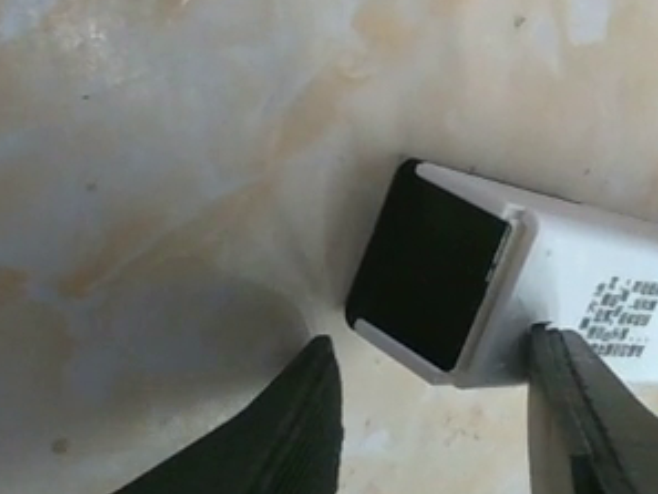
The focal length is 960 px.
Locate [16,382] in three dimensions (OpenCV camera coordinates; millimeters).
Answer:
(-37, 16, 120)

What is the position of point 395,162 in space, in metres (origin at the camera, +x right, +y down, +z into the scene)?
(0.011, -0.013, 0.148)

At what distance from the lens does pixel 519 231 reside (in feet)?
0.452

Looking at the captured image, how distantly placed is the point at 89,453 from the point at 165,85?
51 millimetres

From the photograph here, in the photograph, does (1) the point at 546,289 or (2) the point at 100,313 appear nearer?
(2) the point at 100,313

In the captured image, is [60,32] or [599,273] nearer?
[60,32]

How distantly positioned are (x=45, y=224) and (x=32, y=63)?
0.75 inches

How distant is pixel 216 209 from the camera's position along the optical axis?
0.129 m

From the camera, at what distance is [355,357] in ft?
0.529

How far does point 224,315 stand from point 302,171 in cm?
2.3

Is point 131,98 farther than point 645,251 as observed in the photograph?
No

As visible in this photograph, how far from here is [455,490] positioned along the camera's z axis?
20.2 cm

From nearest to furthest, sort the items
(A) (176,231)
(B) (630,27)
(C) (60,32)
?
(C) (60,32) < (A) (176,231) < (B) (630,27)

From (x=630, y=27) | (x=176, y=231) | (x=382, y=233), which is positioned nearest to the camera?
(x=176, y=231)

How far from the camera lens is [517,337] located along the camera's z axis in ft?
0.474

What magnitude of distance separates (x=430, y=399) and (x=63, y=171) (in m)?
0.093

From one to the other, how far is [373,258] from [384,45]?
0.033 m

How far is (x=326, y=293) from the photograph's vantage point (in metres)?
0.150

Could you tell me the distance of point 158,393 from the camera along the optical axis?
0.136 metres

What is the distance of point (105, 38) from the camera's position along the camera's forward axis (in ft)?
0.358

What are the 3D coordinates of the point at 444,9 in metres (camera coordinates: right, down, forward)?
(0.017, -0.035, 0.142)

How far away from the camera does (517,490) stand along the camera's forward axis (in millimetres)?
221
